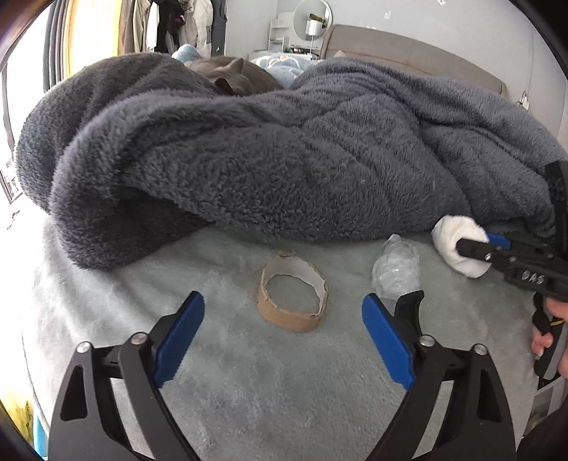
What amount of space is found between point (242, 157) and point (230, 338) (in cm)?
10.8

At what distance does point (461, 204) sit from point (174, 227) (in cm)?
31.0

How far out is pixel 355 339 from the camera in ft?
0.414

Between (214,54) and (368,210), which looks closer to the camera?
(368,210)

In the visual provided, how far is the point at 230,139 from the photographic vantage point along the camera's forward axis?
0.117 meters

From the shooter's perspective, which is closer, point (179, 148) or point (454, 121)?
point (179, 148)

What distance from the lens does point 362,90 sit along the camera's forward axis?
0.781 ft

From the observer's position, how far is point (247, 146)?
12.2cm

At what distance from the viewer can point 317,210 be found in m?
0.150

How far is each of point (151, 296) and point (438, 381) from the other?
16.7 cm

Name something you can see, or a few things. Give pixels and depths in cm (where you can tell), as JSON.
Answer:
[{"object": "pale bed cover", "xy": [266, 390], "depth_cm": 9.8}, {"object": "grey fleece blanket", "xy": [284, 160], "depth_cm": 13.5}, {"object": "cardboard ring", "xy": [293, 296]}]

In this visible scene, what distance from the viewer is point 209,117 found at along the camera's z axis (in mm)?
110

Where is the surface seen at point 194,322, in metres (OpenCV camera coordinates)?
(-0.043, 0.042, 0.094)

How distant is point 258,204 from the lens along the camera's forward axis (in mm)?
129

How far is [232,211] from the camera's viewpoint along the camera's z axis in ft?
0.423

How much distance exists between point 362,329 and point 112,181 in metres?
0.181

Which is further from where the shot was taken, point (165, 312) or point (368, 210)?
point (368, 210)

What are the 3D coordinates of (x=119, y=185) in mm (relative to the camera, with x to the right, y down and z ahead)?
(-94, -28, 97)
